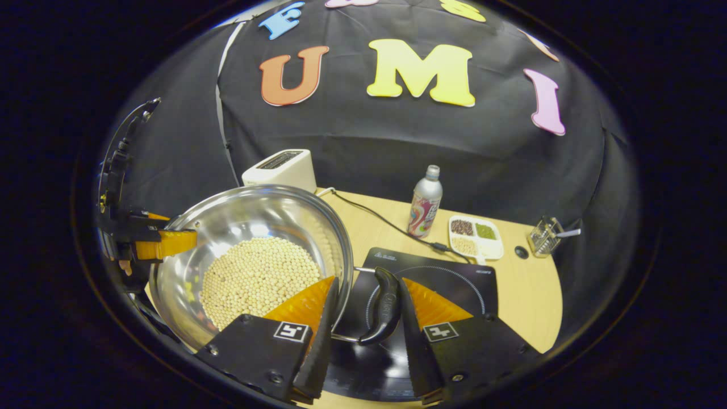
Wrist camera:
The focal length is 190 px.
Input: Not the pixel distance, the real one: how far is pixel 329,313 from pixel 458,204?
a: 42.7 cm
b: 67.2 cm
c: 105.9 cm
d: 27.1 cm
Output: b
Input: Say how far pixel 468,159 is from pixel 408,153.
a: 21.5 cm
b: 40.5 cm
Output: a
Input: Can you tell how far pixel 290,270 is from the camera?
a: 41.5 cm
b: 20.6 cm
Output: b
